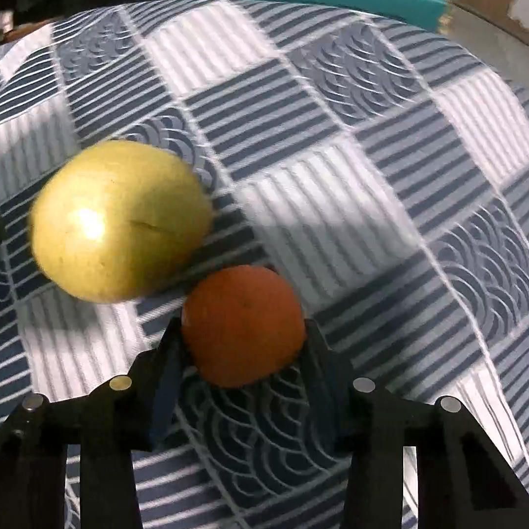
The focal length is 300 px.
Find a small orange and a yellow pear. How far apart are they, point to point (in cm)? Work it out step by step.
Small orange: at (242, 320), depth ≈ 9.1 cm
Yellow pear: at (127, 211), depth ≈ 9.6 cm
Difference across the image ≈ 5.1 cm
Depth difference = 9.6 - 9.1 = 0.5 cm
Total distance = √(difference across the image² + depth difference²) = √(5.1² + 0.5²) = 5.1 cm
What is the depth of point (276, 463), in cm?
11.0
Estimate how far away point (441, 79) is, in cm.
14.6
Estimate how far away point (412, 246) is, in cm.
13.5
